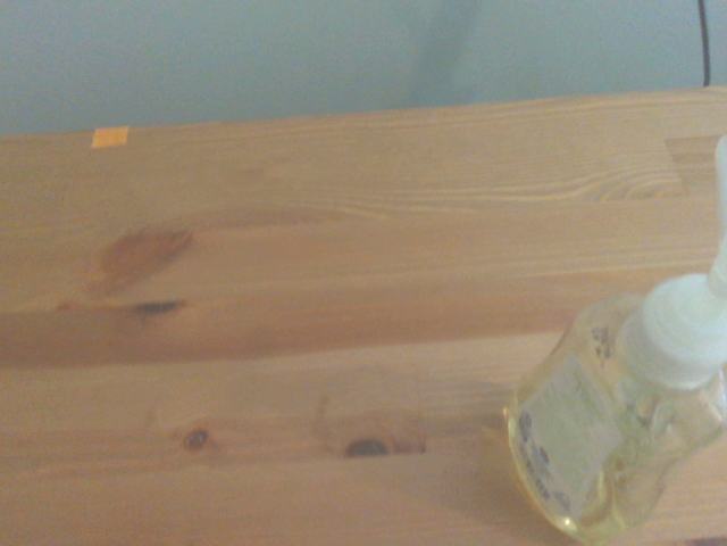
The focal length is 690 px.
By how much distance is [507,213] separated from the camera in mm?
386

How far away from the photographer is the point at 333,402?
1.089ft

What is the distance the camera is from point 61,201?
403 mm

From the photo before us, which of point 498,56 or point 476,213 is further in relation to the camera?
point 498,56

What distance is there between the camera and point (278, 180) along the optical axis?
40.6 cm

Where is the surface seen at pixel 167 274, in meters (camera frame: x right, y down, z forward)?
(-0.104, -0.004, 0.373)

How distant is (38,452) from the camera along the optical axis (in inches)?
12.65

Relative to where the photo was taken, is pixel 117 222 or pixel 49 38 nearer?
pixel 117 222

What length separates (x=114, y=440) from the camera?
0.323m

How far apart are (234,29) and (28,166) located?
1.029ft

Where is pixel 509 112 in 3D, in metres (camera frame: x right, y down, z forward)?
(0.091, -0.104, 0.423)

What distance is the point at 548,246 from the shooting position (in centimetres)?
37.3

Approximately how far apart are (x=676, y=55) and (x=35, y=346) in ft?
2.473

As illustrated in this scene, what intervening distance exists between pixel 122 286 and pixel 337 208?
12.5 cm

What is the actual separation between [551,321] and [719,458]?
3.79 inches

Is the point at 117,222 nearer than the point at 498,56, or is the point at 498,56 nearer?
the point at 117,222

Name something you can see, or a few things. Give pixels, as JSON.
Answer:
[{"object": "sanitizer", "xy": [618, 425]}]

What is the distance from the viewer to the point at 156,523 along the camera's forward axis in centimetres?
30.3
